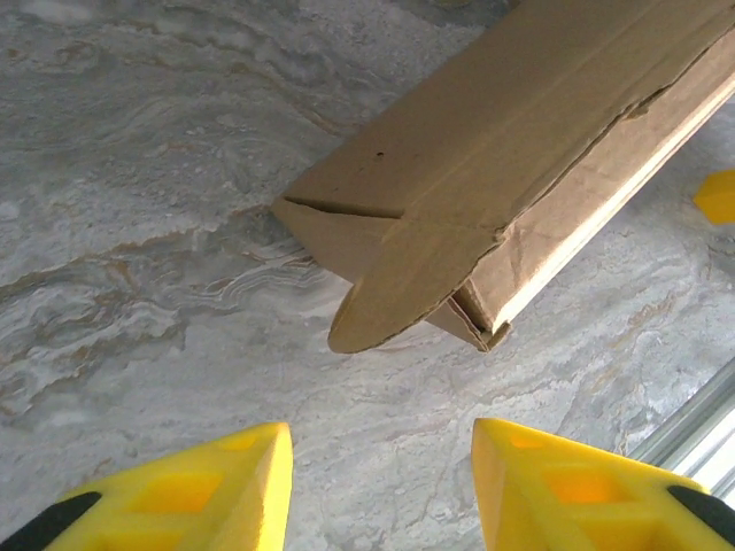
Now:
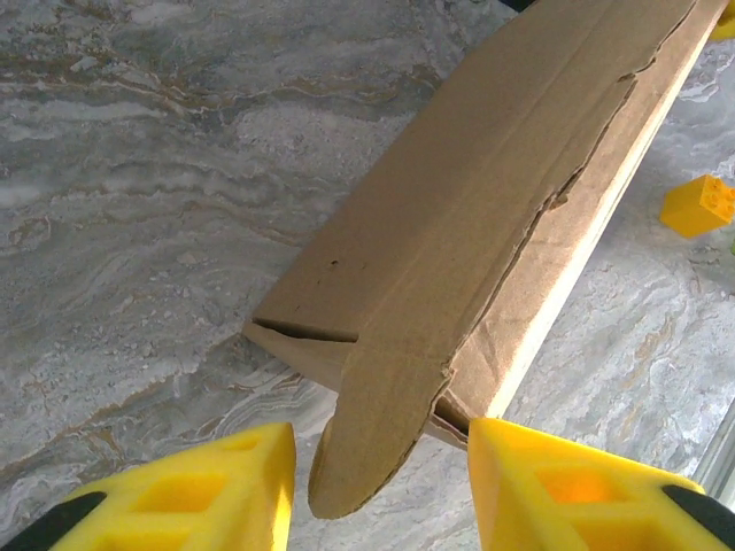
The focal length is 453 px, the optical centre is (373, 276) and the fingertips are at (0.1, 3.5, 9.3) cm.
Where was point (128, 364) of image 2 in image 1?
[153, 208]
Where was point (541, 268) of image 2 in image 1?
[584, 194]
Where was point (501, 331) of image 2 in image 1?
[531, 242]
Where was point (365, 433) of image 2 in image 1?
[400, 285]
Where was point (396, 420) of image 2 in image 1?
[437, 273]
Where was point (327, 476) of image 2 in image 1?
[352, 319]
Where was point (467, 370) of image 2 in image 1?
[493, 269]
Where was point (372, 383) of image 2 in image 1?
[415, 247]
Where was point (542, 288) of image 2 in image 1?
[579, 214]
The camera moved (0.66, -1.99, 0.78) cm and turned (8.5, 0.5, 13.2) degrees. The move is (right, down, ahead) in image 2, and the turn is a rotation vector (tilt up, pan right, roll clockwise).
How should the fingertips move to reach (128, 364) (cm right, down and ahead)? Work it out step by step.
Same point in image 1: (153, 208)
Lens distortion: small
With the camera's turn undone = (153, 208) rotated by (-8.5, -0.5, -13.2) degrees = (147, 327)
Shift in y = 327 - 364 = -37 px
Pixels from centre = 327 - 276 = 51 px
Depth = (focal length * move down - pixels from centre * move ahead) / shift = (453 * (-1.99) - 51 * 0.78) / (-37) = (-901.47 - 39.78) / (-37) = -941.25 / (-37) = 25.4 cm
Right of the camera ~ -13.9 cm
Down from the camera ~ 5.0 cm
From the fingertips = (right, down, depth) - fingertips = (-13.9, 5.0, 25.4) - (0.1, 3.5, 9.3) = (-14.0, 1.5, 16.1) cm
Between the fingers? no
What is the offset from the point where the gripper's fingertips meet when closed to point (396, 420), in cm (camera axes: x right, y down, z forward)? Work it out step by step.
Same point in image 1: (437, 273)
Lens distortion: small
With the camera's turn undone = (437, 273) rotated by (-8.5, -0.5, -13.2) degrees = (439, 326)
Shift in y = 326 - 420 = -94 px
Pixels from centre = 326 - 276 = 50 px
Depth = (focal length * move down - pixels from centre * move ahead) / shift = (453 * (-1.99) - 50 * 0.78) / (-94) = (-901.47 - 39) / (-94) = -940.47 / (-94) = 10.0 cm
Right of the camera = (x - centre x) * depth / focal length = (396 - 373) * 10.0 / 453 = 0.5 cm
Down from the camera = (y - centre y) * depth / focal length = (420 - 276) * 10.0 / 453 = 3.2 cm
From the fingertips = (right, down, depth) - fingertips = (0.5, 3.2, 10.0) - (0.1, 3.5, 9.3) = (0.4, -0.3, 0.7) cm
Between the fingers? maybe
